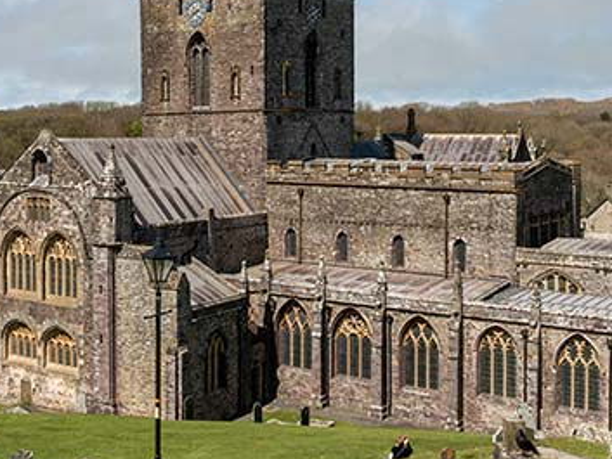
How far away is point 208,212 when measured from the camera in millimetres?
38872

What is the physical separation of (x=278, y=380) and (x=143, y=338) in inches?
264

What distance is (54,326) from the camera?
118 ft

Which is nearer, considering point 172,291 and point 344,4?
point 172,291

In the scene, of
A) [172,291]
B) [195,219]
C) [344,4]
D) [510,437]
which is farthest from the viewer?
[344,4]

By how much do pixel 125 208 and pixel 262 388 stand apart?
9530 millimetres

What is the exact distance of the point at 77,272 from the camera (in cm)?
3503

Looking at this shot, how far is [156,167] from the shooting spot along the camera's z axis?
38.7 metres

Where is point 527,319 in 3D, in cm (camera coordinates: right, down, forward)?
(767, 310, 3168)

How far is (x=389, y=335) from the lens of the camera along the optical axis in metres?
34.6

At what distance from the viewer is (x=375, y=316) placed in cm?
3447

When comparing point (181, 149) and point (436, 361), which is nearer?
point (436, 361)

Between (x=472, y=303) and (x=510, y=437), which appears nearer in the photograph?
(x=510, y=437)

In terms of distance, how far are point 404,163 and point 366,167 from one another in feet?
5.49

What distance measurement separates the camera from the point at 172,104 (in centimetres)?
4332

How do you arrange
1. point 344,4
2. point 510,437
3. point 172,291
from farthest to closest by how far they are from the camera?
point 344,4
point 172,291
point 510,437

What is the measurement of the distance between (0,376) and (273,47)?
18.5 metres

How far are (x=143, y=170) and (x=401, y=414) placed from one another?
14.4 meters

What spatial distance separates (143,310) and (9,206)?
798 centimetres

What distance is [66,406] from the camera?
3599cm

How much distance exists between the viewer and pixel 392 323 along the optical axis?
34.6 meters

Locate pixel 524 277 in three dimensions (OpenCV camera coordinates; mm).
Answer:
(8688, 1915, 36388)

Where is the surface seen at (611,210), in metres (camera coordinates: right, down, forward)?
(20.57, -1.31, 61.50)
